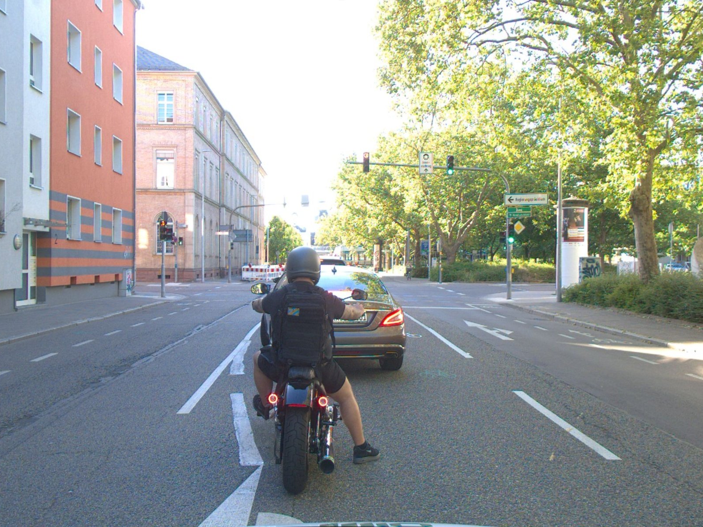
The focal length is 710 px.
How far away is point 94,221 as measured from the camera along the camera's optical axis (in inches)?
1013

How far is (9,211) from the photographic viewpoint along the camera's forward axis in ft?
61.4

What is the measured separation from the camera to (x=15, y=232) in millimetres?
19066

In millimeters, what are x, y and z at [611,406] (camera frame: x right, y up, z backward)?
(2838, -1488, -7795)

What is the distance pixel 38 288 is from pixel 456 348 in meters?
14.7

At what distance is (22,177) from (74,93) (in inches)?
205

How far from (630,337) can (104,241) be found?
1920 cm

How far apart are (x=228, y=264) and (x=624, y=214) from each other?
43271 mm

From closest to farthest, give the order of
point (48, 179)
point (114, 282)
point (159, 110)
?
point (48, 179)
point (114, 282)
point (159, 110)

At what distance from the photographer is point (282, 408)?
18.1 feet

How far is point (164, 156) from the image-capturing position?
48037 millimetres

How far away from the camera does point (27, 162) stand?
65.5ft

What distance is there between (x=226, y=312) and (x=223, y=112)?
4076 cm

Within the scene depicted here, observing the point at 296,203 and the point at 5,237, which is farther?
the point at 296,203

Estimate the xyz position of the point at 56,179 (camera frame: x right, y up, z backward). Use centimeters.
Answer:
(-922, 251, -2200)

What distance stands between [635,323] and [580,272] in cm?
976

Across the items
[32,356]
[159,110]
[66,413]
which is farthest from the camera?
[159,110]

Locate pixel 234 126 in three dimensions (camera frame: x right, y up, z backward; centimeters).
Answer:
(-1079, 1205, -6497)

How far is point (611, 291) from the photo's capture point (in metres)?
22.9

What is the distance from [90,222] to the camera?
25.1 metres

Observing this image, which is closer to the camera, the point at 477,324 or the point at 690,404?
the point at 690,404

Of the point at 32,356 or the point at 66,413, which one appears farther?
the point at 32,356

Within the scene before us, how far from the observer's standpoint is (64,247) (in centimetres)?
2265
